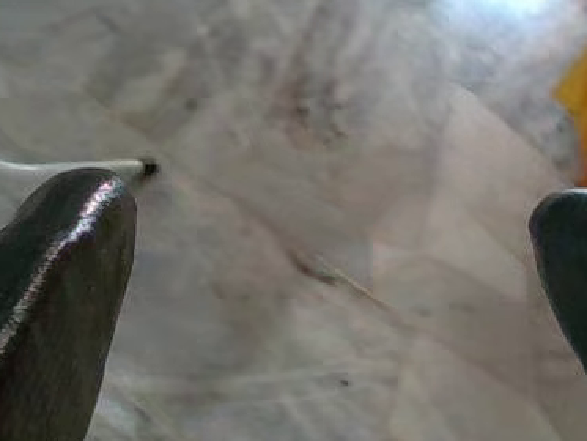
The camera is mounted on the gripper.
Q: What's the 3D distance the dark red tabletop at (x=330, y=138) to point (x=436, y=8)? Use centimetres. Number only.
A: no dark red tabletop in this image
